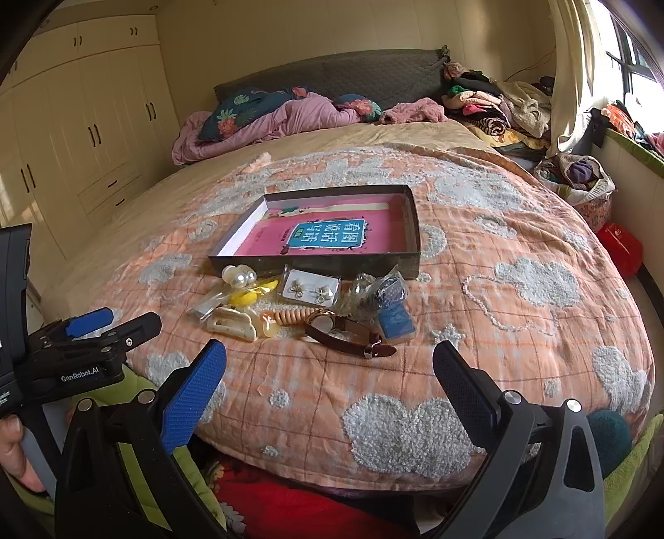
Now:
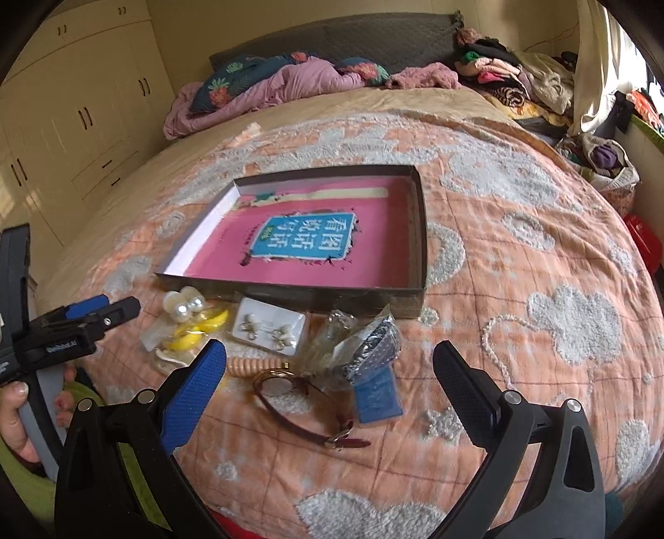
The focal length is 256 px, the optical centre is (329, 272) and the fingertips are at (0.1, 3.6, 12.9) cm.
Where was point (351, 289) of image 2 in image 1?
[370, 255]
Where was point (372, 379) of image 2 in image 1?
[391, 310]
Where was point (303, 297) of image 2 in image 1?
[334, 267]
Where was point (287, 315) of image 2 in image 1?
[325, 280]
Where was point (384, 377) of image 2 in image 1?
[398, 308]
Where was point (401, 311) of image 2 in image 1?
[405, 272]
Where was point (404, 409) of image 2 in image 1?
[415, 331]
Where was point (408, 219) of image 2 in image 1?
[404, 222]
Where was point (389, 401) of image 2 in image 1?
[405, 320]
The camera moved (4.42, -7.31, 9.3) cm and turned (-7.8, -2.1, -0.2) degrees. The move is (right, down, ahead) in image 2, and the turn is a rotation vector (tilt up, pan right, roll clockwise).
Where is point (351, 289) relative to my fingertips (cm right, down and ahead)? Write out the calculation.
Match in image 1: (370, 255)
Lens distortion: small
Without the rotation = (370, 255) rotated by (7.8, 2.1, 0.2) degrees = (381, 219)
Shift in y = 219 - 289 = -70 px
Pixels from centre = 219 - 272 = -53 px
Depth = (focal length * move down - pixels from centre * move ahead) / shift = (256 * (-7.31) - (-53) * 9.3) / (-70) = (-1871.36 - (-492.9)) / (-70) = -1378.46 / (-70) = 19.7 cm
Right of the camera = (x - centre x) * depth / focal length = (351 - 329) * 19.7 / 256 = 1.7 cm
Down from the camera = (y - centre y) * depth / focal length = (289 - 272) * 19.7 / 256 = 1.3 cm
Offset = (right, down, depth) - fingertips = (1.7, 1.3, 19.7) - (0.1, 3.6, 12.9) = (1.6, -2.3, 6.8) cm
Is that point where the fingertips would close? no
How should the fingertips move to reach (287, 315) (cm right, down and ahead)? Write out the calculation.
Match in image 1: (325, 280)
Lens distortion: small
Without the rotation = (325, 280) rotated by (7.8, 2.1, 0.2) degrees = (334, 245)
Shift in y = 245 - 315 = -70 px
Pixels from centre = 245 - 272 = -27 px
Depth = (focal length * move down - pixels from centre * move ahead) / shift = (256 * (-7.31) - (-27) * 9.3) / (-70) = (-1871.36 - (-251.1)) / (-70) = -1620.26 / (-70) = 23.1 cm
Right of the camera ~ -3.9 cm
Down from the camera ~ 4.0 cm
Offset = (right, down, depth) - fingertips = (-3.9, 4.0, 23.1) - (0.1, 3.6, 12.9) = (-4.0, 0.4, 10.2) cm
Is that point where the fingertips would close? no
